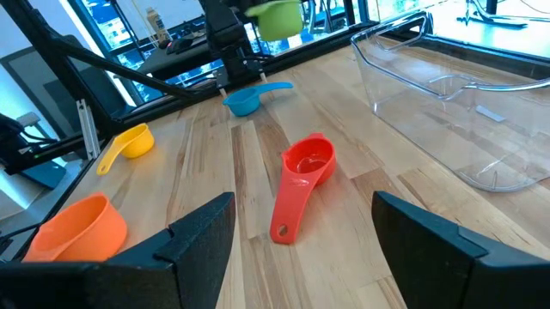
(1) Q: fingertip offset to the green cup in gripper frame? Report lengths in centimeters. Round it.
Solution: left: 2 cm, up: 11 cm, forward: 38 cm
